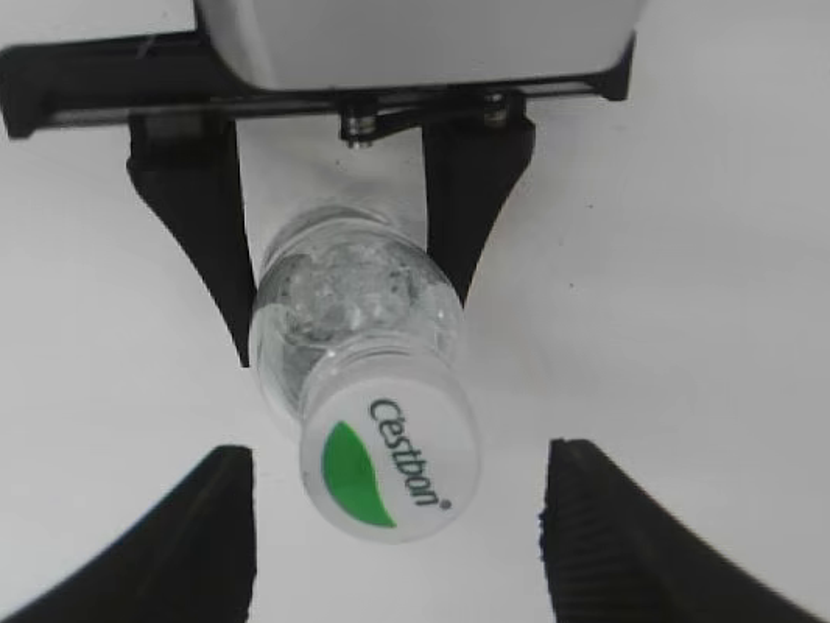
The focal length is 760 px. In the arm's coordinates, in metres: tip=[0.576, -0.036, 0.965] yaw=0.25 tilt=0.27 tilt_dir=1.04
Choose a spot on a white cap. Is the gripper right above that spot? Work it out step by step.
White cap: at (386, 455)
Spot straight below the gripper: (395, 480)
Error right in the picture ~ -0.002 m
Error up in the picture ~ 0.005 m
Picture right, in the arm's axes = (cos(yaw), sin(yaw)) = (cos(0.25), sin(0.25)) = (0.969, 0.247)
Picture up, in the arm's axes = (-sin(yaw), cos(yaw)) = (-0.247, 0.969)
Move = error right * picture right + error up * picture up = -0.002 * (0.969, 0.247) + 0.005 * (-0.247, 0.969) = (-0.003, 0.004) m
Goal = tip + move = (0.576, -0.036) + (-0.003, 0.004) = (0.573, -0.032) m
Length of the move = sqrt((-0.003)**2 + 0.004**2) = 0.005 m
Lined up (within 0.02 m)? 0.005 < 0.02, so yes
